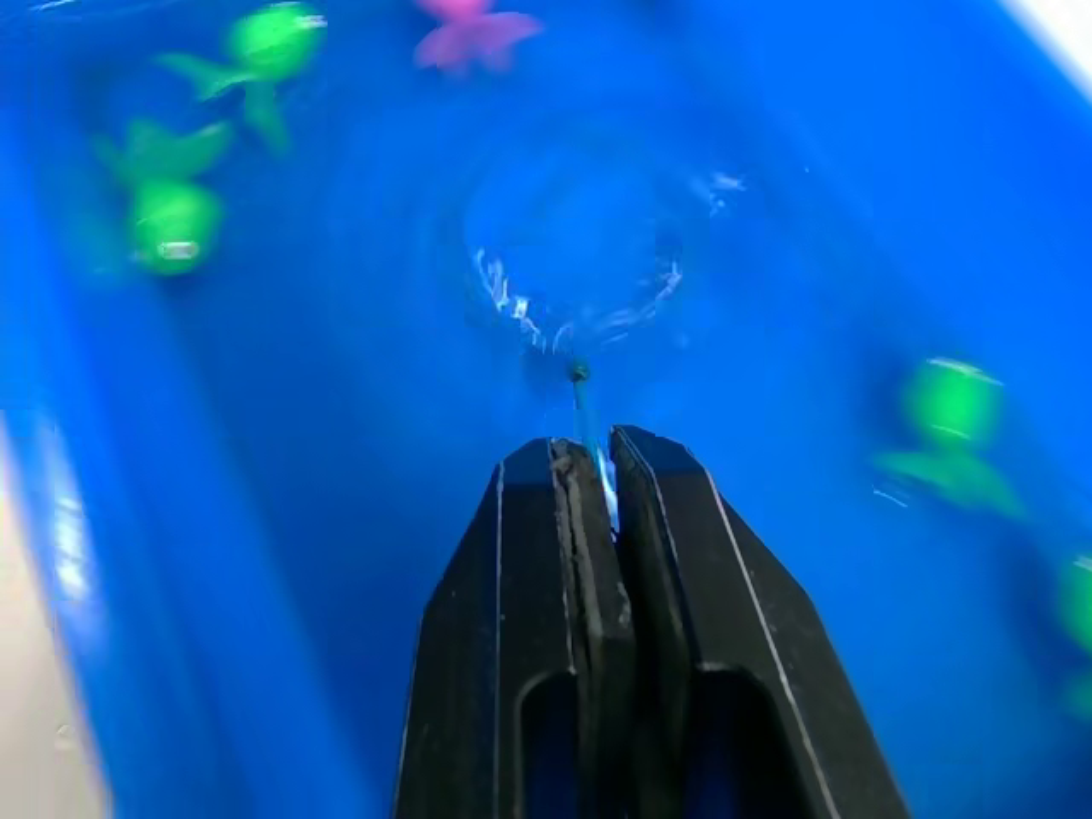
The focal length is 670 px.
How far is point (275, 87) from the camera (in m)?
0.155
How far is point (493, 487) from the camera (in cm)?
7.5
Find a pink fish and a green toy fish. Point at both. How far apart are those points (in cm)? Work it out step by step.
Pink fish: at (471, 33), depth ≈ 17.2 cm
Green toy fish: at (952, 400), depth ≈ 15.1 cm
Offset in the image plane ≈ 14.8 cm
Depth offset = 17.2 - 15.1 = 2.1 cm
Straight-line distance = √(offset in the image plane² + depth offset²) = √(14.8² + 2.1²) = 14.9 cm
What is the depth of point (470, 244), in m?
0.157
